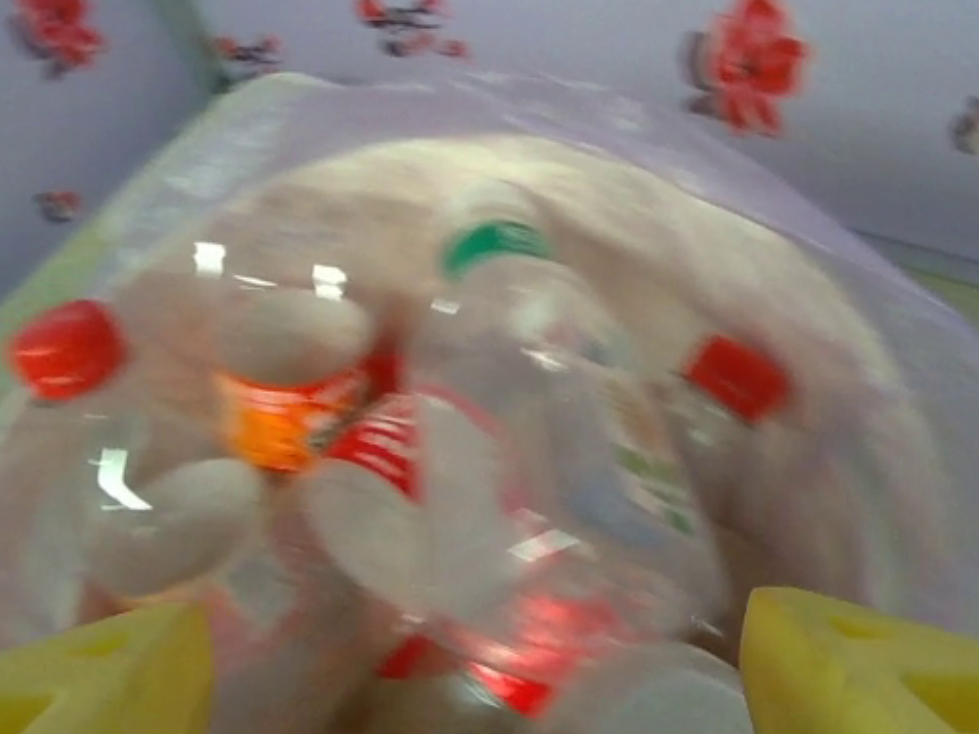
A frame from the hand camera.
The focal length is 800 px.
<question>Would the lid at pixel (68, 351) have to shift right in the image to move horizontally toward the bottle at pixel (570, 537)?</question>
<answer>yes</answer>
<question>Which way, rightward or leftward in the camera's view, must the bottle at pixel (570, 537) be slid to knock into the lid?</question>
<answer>leftward</answer>
